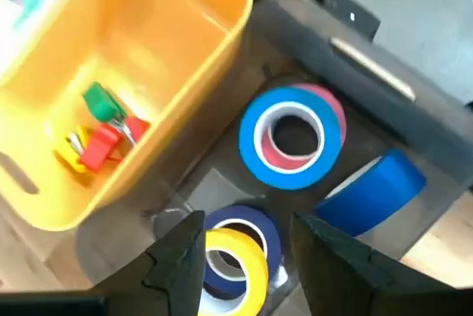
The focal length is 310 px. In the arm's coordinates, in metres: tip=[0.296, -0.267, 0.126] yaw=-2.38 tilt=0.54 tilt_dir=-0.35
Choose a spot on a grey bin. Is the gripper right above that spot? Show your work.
Grey bin: at (434, 120)
Where the gripper would land: (281, 211)
Gap right in the image ≈ 0.084 m
Gap up in the image ≈ 0.049 m
Image right, in the arm's axes = (cos(yaw), sin(yaw)) = (cos(-2.38), sin(-2.38)) = (-0.724, -0.690)
Image up, in the arm's axes = (-sin(yaw), cos(yaw)) = (0.690, -0.724)
Move = gap right × image right + gap up × image up = 0.084 × (-0.724, -0.690) + 0.049 × (0.690, -0.724) = (-0.027, -0.093) m
Target = tip + move = (0.296, -0.267) + (-0.027, -0.093) = (0.269, -0.360) m
Length of the move = √((-0.027)² + (-0.093)²) = 0.097 m
Lined up (within 0.02 m)? 0.097 ≥ 0.02, so no
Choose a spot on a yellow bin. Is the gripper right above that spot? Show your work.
Yellow bin: at (197, 53)
Where the gripper would land: (281, 211)
Gap right in the image ≈ -0.065 m
Gap up in the image ≈ 0.129 m
Image right, in the arm's axes = (cos(yaw), sin(yaw)) = (cos(-2.38), sin(-2.38)) = (-0.724, -0.690)
Image up, in the arm's axes = (-sin(yaw), cos(yaw)) = (0.690, -0.724)
Move = gap right × image right + gap up × image up = -0.065 × (-0.724, -0.690) + 0.129 × (0.690, -0.724) = (0.136, -0.049) m
Target = tip + move = (0.296, -0.267) + (0.136, -0.049) = (0.432, -0.316) m
Length of the move = √(0.136² + (-0.049)²) = 0.145 m
Lined up (within 0.02 m)? 0.145 ≥ 0.02, so no
